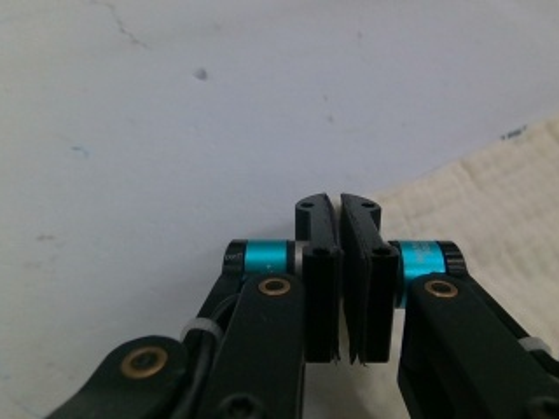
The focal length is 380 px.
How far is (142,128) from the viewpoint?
0.484ft

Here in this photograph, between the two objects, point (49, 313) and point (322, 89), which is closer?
point (49, 313)

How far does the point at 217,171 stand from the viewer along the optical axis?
5.55 inches

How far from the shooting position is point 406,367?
2.91 inches

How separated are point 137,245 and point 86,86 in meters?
0.08

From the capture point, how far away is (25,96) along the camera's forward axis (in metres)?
0.15

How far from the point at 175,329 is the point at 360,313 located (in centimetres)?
5.8

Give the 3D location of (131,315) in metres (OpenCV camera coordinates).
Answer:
(-0.043, 0.031, 0.113)

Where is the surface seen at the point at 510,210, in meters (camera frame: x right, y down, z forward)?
(0.092, 0.000, 0.146)

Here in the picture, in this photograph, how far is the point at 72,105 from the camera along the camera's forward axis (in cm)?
15.0

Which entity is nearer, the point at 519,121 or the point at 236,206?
the point at 236,206

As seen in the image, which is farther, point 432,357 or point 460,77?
point 460,77

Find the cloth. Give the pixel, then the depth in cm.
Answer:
[556,201], 15.0 cm

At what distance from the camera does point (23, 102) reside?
0.486ft

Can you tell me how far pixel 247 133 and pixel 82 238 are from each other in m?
0.07

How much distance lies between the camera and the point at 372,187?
0.14 meters

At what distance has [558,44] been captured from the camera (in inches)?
8.25
